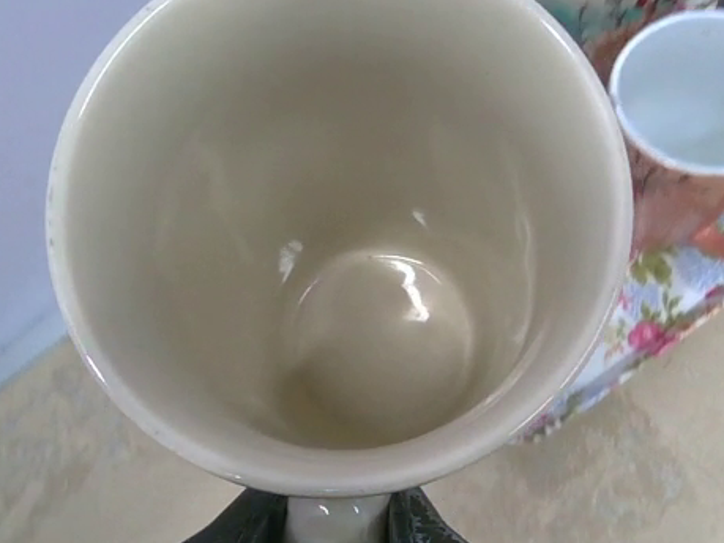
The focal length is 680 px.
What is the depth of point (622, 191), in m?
0.11
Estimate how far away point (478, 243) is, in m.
0.15
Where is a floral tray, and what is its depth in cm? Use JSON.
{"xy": [674, 300], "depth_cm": 36.4}
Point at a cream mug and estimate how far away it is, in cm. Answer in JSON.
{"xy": [341, 221], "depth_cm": 16.7}
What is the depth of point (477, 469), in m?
0.36
